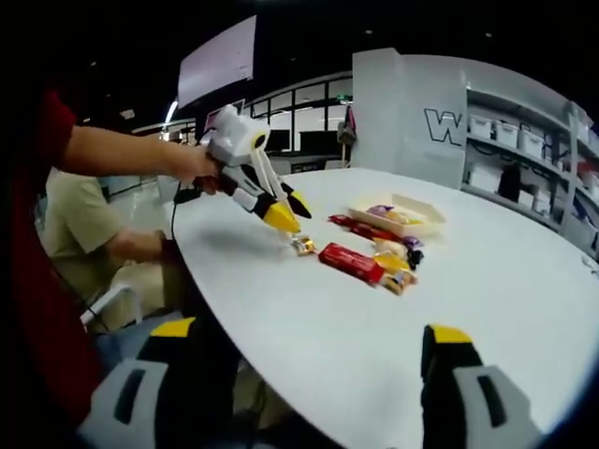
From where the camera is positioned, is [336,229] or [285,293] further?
[336,229]

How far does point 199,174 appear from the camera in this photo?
24.6cm

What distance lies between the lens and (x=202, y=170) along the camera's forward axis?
0.241m

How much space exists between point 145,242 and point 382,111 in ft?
9.081

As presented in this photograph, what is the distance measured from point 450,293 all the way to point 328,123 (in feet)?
12.456

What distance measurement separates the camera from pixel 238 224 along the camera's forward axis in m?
0.358

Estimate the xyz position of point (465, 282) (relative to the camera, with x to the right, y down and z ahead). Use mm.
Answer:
(209, 63, 198)

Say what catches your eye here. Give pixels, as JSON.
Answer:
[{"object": "tray", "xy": [425, 217]}]

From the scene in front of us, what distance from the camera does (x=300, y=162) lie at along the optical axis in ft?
7.570

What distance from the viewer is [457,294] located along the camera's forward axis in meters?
0.180

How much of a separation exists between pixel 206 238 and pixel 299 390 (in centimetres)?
28.1

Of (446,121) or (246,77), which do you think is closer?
(246,77)

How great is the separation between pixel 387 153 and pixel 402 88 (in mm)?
997

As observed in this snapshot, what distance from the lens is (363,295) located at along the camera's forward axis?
0.634 feet

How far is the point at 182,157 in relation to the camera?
0.223 meters

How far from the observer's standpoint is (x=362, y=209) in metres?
0.421

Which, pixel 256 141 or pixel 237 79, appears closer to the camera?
pixel 256 141

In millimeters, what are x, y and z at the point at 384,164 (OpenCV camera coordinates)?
(992, -956, 2373)
